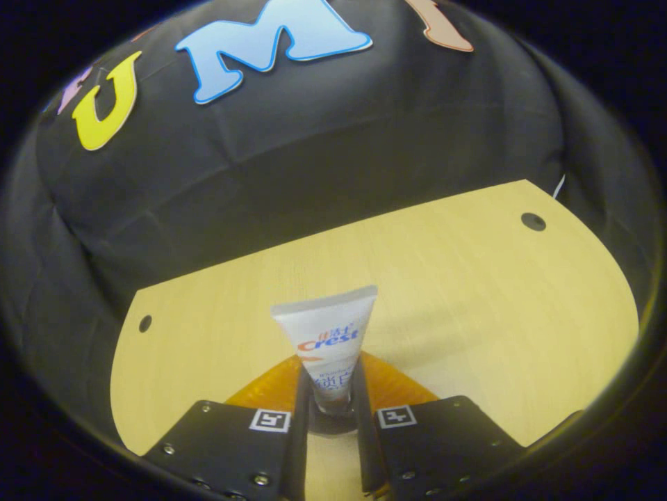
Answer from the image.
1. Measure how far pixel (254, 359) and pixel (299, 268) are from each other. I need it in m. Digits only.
0.19
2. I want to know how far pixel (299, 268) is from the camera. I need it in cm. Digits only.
39
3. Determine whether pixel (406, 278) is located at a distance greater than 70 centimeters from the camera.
No
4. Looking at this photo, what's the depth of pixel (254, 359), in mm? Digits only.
260
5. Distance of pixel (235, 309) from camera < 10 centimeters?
No
